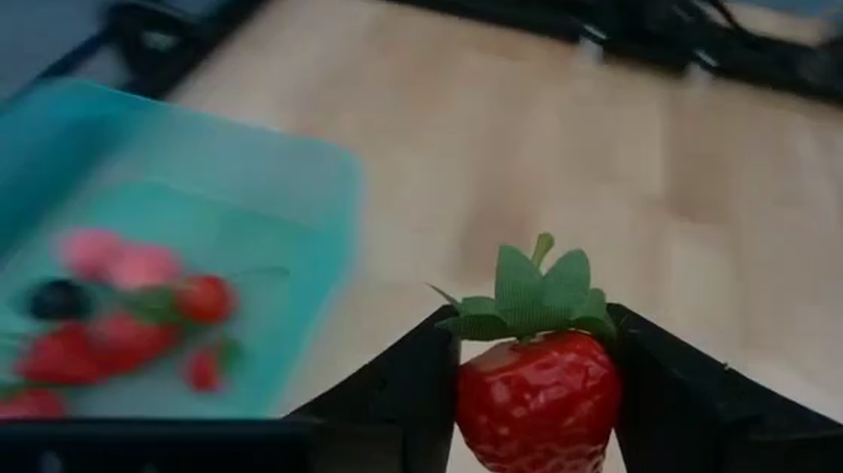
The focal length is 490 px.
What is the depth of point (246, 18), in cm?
47.0
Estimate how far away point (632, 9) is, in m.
0.471
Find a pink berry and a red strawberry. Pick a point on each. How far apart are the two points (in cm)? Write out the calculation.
Pink berry: pixel (92, 246), depth ~ 26.3 cm
Red strawberry: pixel (58, 362), depth ~ 22.5 cm
Offset across the image ~ 5.6 cm
Depth offset = 26.3 - 22.5 = 3.8 cm
Distance = sqrt(offset across the image**2 + depth offset**2) = sqrt(5.6**2 + 3.8**2) = 6.8 cm
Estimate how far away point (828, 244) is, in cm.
37.1
